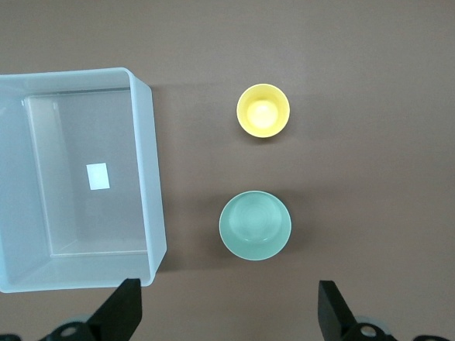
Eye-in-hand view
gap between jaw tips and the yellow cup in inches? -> About 15.1 inches straight-line.
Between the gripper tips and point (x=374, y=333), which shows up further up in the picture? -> In the picture, the gripper tips appear further up.
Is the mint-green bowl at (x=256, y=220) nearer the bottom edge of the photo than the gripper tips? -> No.
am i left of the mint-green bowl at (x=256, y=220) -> Yes
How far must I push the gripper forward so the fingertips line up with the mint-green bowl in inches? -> About 14.9 inches along the axis.
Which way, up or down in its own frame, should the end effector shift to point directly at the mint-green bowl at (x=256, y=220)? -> Go down.
